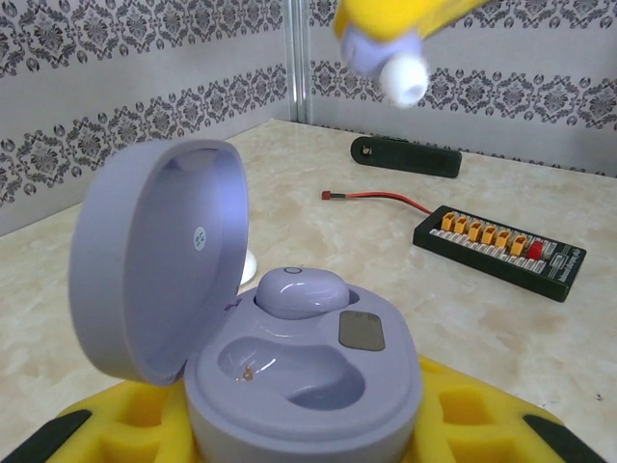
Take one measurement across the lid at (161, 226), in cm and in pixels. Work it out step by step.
Actual span: about 3.6 cm
Opposite edges: (138, 380), (175, 140)
Span in the image = sqrt((175 - 138)^2 + (380 - 140)^2) = 243 px
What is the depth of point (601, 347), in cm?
27.8
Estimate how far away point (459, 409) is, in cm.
6.9
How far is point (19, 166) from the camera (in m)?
0.451
